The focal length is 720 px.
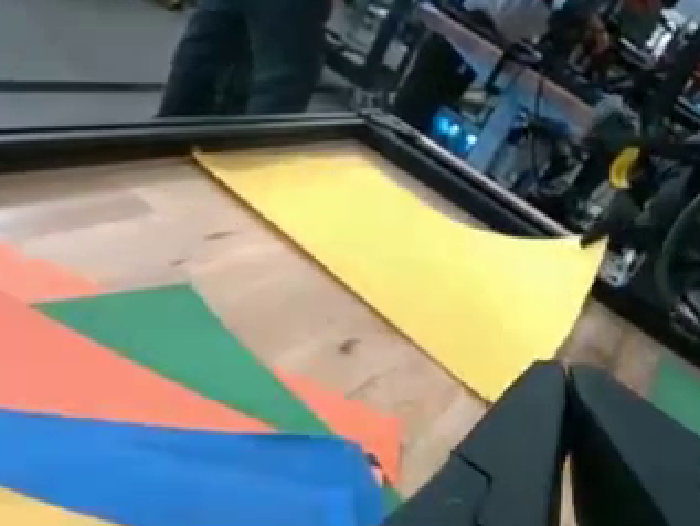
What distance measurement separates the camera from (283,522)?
0.949 feet

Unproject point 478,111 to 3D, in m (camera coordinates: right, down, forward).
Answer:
(0.448, -0.525, 2.452)

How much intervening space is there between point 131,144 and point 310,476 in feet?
0.966

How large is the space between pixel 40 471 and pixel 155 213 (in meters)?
0.227

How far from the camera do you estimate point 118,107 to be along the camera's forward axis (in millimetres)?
2911

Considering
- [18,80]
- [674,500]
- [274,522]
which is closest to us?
[674,500]

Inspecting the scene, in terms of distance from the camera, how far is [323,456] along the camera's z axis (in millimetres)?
330

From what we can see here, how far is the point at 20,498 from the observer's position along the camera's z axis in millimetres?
260

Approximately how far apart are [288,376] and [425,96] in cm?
217.4

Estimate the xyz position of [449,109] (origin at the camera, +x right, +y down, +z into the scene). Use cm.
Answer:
(34.7, -52.8, 245.3)

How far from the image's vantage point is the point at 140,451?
0.297 m

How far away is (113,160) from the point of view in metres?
0.510

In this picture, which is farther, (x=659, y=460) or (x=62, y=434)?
(x=62, y=434)

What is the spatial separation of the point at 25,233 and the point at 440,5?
2.074 metres

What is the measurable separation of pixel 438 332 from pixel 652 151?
8.66 inches

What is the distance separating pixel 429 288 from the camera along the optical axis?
0.554m

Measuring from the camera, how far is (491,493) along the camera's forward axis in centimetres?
6.4

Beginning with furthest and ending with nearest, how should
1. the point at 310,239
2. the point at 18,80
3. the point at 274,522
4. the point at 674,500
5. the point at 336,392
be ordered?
the point at 18,80 > the point at 310,239 > the point at 336,392 > the point at 274,522 > the point at 674,500

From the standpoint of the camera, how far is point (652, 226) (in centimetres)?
55.5

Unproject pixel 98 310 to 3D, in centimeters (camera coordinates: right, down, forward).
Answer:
(-11.6, 2.3, 36.8)

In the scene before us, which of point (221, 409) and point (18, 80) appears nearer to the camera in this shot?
point (221, 409)

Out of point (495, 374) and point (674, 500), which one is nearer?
point (674, 500)

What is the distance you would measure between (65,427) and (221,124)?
1.190 ft
